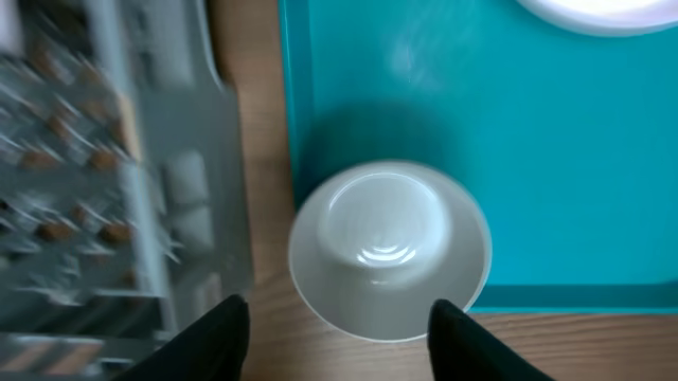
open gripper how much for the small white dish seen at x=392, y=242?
Approx. 12.0 cm.
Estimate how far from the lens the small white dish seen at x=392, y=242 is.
Approx. 25.0 cm.
